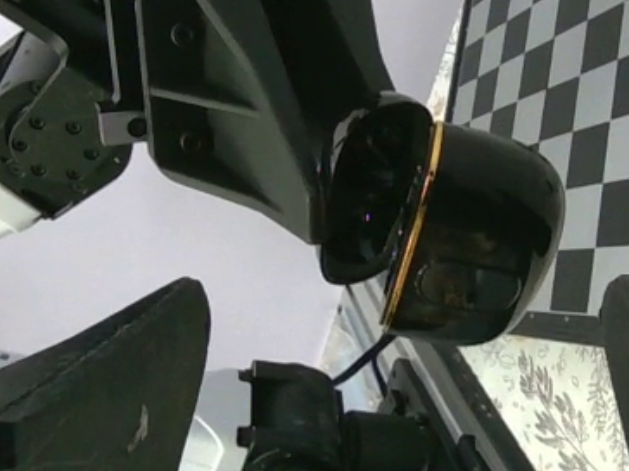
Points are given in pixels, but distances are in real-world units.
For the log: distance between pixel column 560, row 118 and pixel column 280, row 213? About 0.316 m.
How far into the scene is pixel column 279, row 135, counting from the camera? About 0.168 m.
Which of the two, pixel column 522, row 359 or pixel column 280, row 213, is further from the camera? Pixel column 522, row 359.
